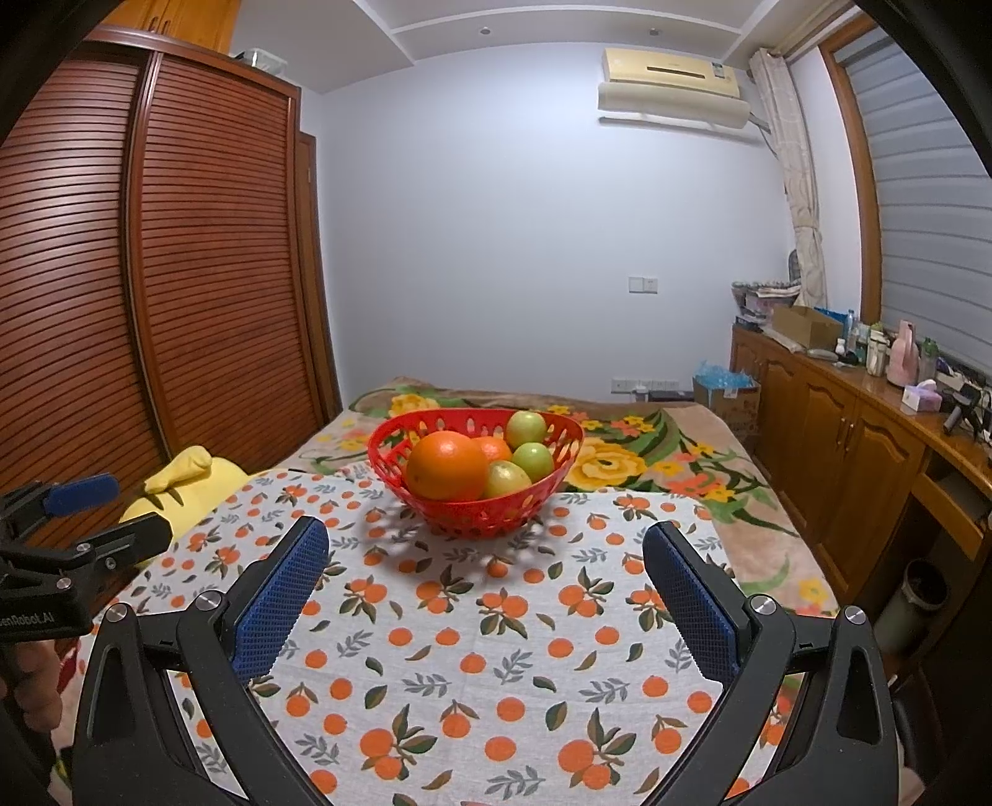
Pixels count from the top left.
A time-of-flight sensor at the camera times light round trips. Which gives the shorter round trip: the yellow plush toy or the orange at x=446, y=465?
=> the orange
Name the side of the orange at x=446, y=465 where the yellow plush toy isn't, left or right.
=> right
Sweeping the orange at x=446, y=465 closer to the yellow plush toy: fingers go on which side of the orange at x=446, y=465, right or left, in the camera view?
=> right
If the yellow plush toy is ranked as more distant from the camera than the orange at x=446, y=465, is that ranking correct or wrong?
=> correct
